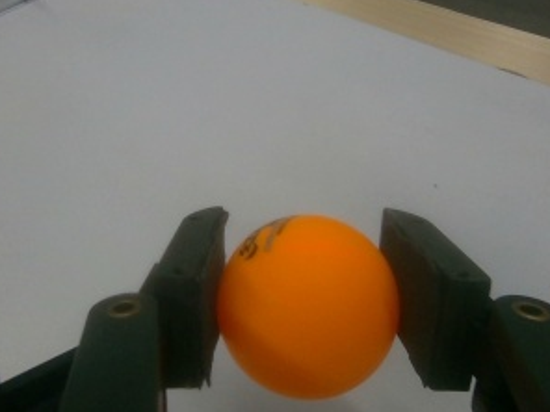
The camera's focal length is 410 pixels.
Q1. The point at 432,323 vs the point at 209,41, which is nearer the lens?
A1. the point at 432,323

Q2. What depth does the camera see the point at 485,307 at?
A2. 6.9 centimeters

Q3. nearer the camera? the point at 523,310 or the point at 138,242
A3. the point at 523,310

Q4. Tell me the distance from the viewpoint to the point at 8,290.
A4. 16.8 centimeters

Q5. please estimate depth for the point at 77,379
A5. 5.0 centimeters

Q6. How far would I have to move to get from the point at 432,323 to the point at 138,242 in a straight line?
A6. 14.3 centimeters

